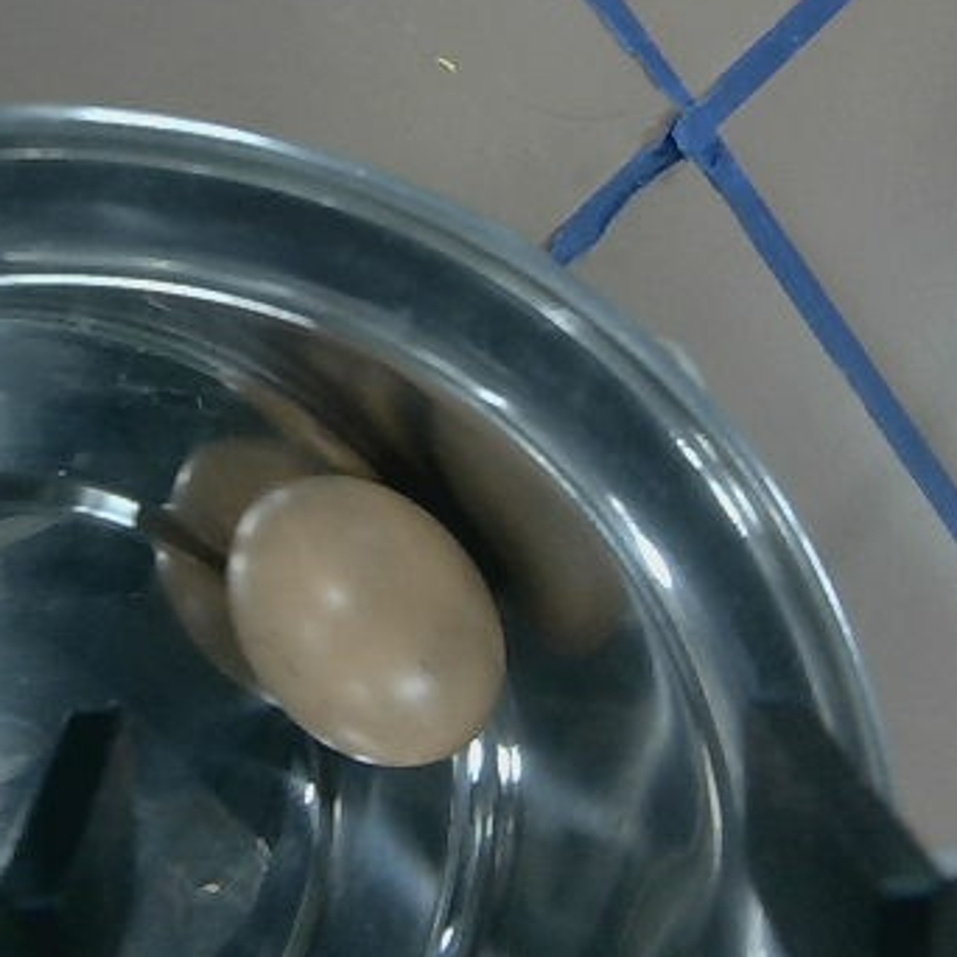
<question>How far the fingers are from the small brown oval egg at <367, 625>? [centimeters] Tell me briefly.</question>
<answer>Roughly 5.9 centimetres.</answer>
